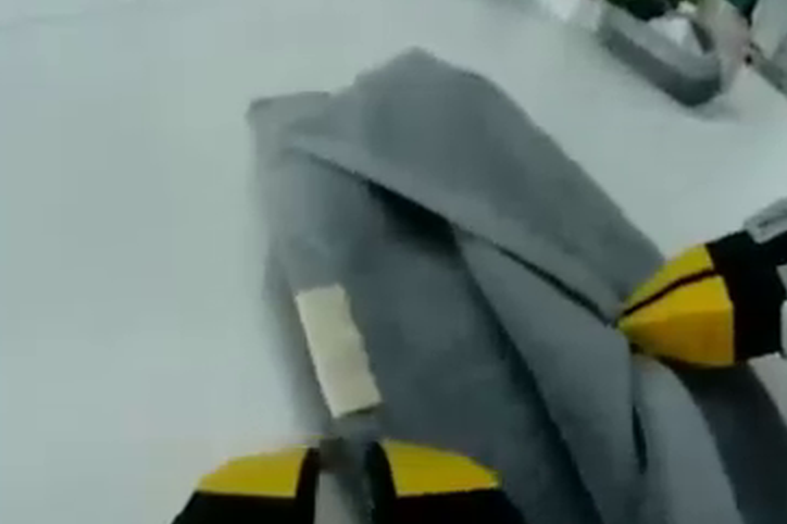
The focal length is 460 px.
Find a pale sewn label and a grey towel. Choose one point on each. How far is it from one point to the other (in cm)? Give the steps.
Pale sewn label: pixel (327, 318), depth: about 14.8 cm
Grey towel: pixel (485, 264), depth: about 15.9 cm
Gap across the image: about 5.9 cm
Depth gap = 15.9 - 14.8 = 1.1 cm
Straight-line distance = sqrt(gap across the image^2 + depth gap^2) = sqrt(5.9^2 + 1.1^2) = 6.0 cm
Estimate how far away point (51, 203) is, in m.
0.182
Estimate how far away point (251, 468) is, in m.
0.094
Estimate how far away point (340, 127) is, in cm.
19.8
